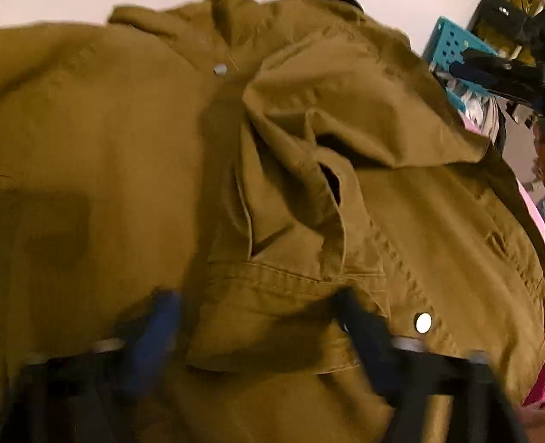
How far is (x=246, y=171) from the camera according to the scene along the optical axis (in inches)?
4.90

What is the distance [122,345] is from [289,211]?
93mm

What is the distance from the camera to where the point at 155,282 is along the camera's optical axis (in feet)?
0.35

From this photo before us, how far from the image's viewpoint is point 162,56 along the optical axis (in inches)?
6.34

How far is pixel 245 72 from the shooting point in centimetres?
21.8

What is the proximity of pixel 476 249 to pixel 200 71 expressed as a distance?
0.28 m

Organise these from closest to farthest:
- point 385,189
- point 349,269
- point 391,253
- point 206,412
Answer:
point 206,412 → point 349,269 → point 391,253 → point 385,189

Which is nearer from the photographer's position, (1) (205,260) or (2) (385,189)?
(1) (205,260)

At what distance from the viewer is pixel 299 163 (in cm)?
12.5

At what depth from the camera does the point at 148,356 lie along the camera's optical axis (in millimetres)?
69

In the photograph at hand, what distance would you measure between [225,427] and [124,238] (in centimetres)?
9.5

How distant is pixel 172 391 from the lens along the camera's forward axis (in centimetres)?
9.2

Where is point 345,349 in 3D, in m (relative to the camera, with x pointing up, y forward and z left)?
(-0.058, 0.108, -0.034)

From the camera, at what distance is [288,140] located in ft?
0.42

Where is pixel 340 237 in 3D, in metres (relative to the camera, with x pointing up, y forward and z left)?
(-0.007, 0.114, -0.030)

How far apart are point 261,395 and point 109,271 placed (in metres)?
0.09

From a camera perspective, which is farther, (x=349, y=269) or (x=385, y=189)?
(x=385, y=189)

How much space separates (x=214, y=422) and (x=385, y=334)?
0.08 m

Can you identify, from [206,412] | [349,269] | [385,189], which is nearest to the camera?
[206,412]

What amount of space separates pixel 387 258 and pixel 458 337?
0.261ft

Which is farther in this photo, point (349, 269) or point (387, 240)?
point (387, 240)

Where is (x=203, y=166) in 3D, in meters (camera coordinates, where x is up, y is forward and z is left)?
(0.032, 0.147, 0.040)

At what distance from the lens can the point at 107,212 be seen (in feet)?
0.35
